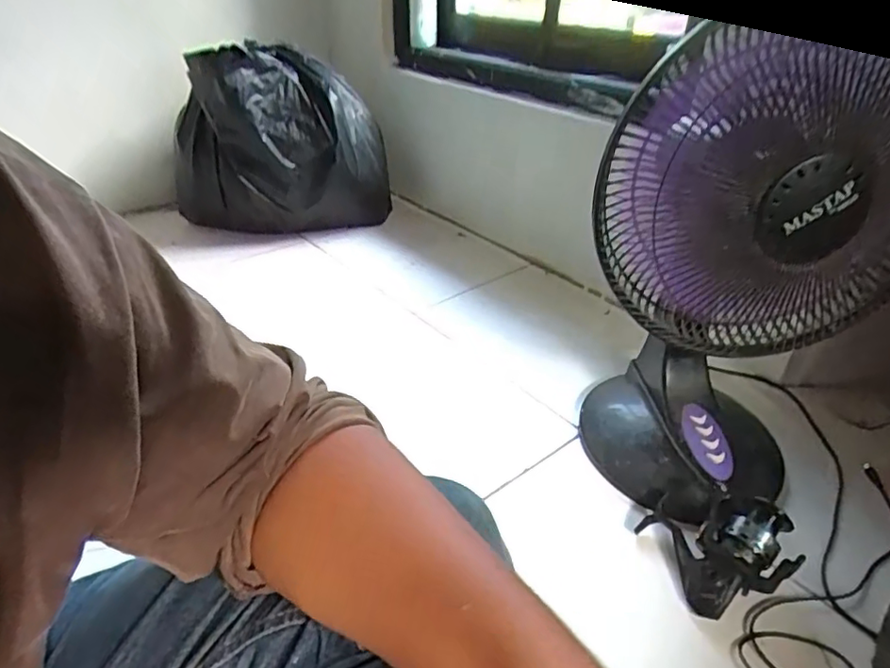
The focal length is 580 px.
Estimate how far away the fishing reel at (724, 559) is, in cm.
61.3
